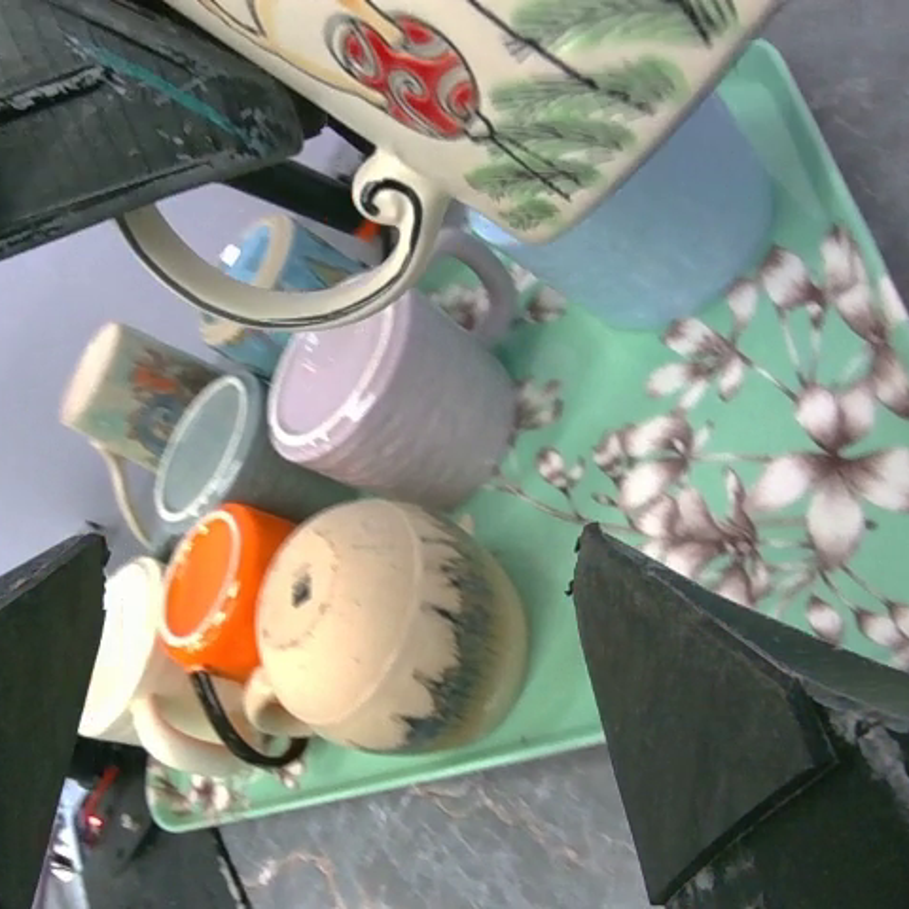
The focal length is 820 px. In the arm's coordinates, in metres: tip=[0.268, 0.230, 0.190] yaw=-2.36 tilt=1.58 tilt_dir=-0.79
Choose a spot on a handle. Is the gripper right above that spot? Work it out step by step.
Handle: at (402, 199)
Going straight down, the gripper lands at: (780, 772)
Gap right in the image ≈ 0.037 m (measured in the arm's xy plane; from this camera angle, the point appears left of the landing spot)
Gap up in the image ≈ 0.050 m
Image right, in the arm's axes = (cos(yaw), sin(yaw)) = (cos(-2.36), sin(-2.36)) = (-0.710, -0.704)
Image up, in the arm's axes = (-sin(yaw), cos(yaw)) = (0.704, -0.710)
Move = gap right × image right + gap up × image up = 0.037 × (-0.710, -0.704) + 0.050 × (0.704, -0.710) = (0.009, -0.062) m
Target = tip + move = (0.268, 0.230) + (0.009, -0.062) = (0.277, 0.168) m
Distance to move = √(0.009² + (-0.062)²) = 0.063 m
Lined up (within 0.02 m)? 0.063 ≥ 0.02, so no
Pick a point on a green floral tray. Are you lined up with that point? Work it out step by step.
Green floral tray: at (748, 434)
Going straight down, the gripper lands at: (780, 772)
Gap right in the image ≈ 0.029 m (measured in the arm's xy plane; from this camera angle, the point appears left of the landing spot)
Gap up in the image ≈ 0.114 m
Image right, in the arm's axes = (cos(yaw), sin(yaw)) = (cos(-2.36), sin(-2.36)) = (-0.710, -0.704)
Image up, in the arm's axes = (-sin(yaw), cos(yaw)) = (0.704, -0.710)
Move = gap right × image right + gap up × image up = 0.029 × (-0.710, -0.704) + 0.114 × (0.704, -0.710) = (0.060, -0.101) m
Target = tip + move = (0.268, 0.230) + (0.060, -0.101) = (0.328, 0.129) m
Distance to move = √(0.060² + (-0.101)²) = 0.117 m
Lined up (within 0.02 m)? 0.117 ≥ 0.02, so no
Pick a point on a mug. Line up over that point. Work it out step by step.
Mug: at (135, 387)
Going straight down, the gripper lands at: (780, 772)
Gap right in the image ≈ -0.261 m
Gap up in the image ≈ 0.271 m
Image right, in the arm's axes = (cos(yaw), sin(yaw)) = (cos(-2.36), sin(-2.36)) = (-0.710, -0.704)
Image up, in the arm's axes = (-sin(yaw), cos(yaw)) = (0.704, -0.710)
Move = gap right × image right + gap up × image up = -0.261 × (-0.710, -0.704) + 0.271 × (0.704, -0.710) = (0.376, -0.009) m
Target = tip + move = (0.268, 0.230) + (0.376, -0.009) = (0.644, 0.221) m
Distance to move = √(0.376² + (-0.009)²) = 0.376 m
Lined up to begin with (within 0.02 m)? 0.376 ≥ 0.02, so no
